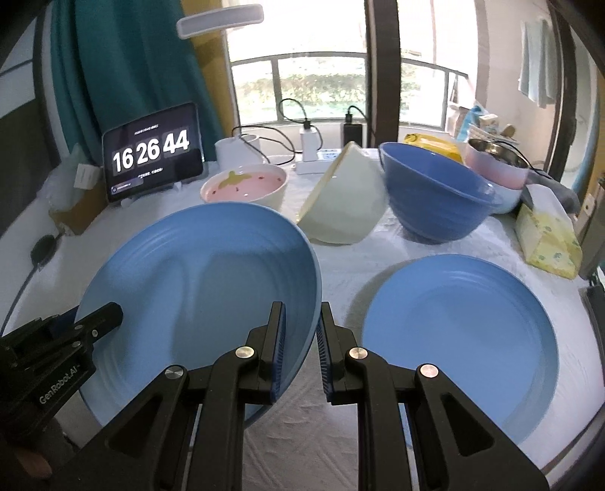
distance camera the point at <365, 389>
2.4in.

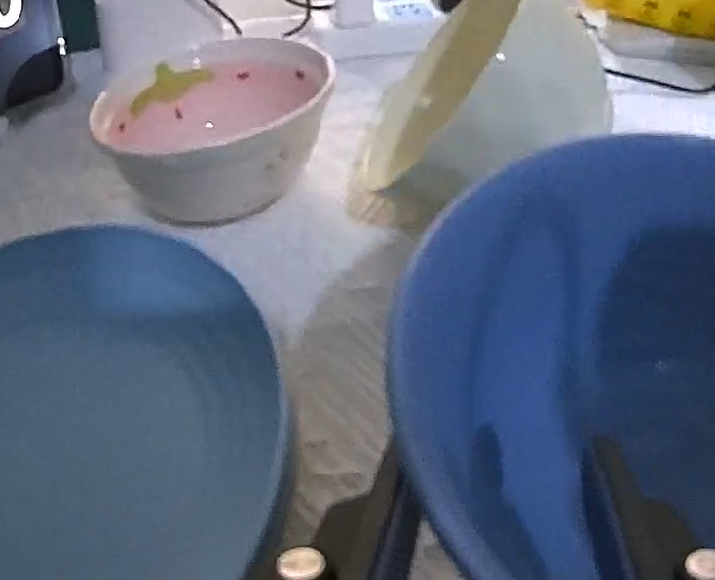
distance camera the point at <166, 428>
7.5in.

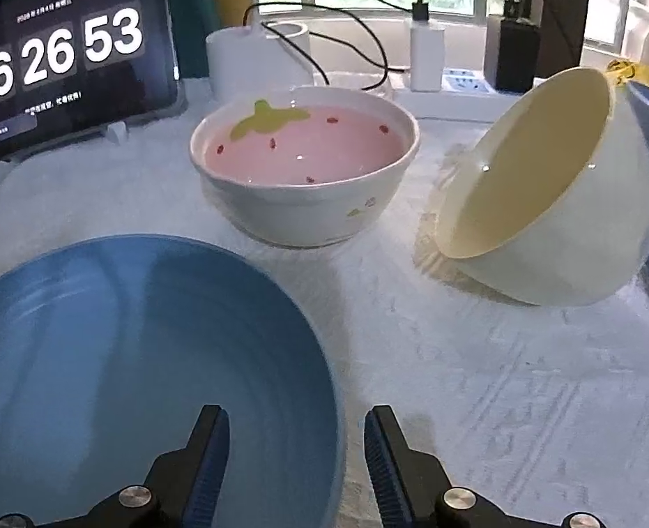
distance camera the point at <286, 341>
6.1in.

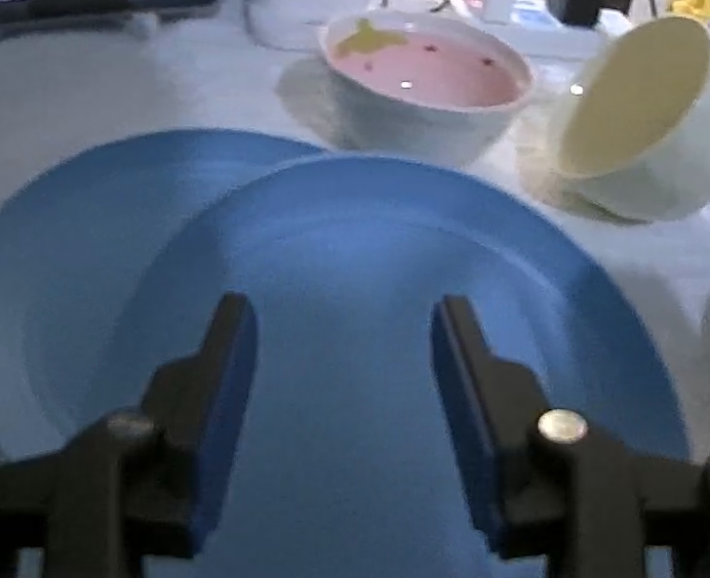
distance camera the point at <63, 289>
8.7in.

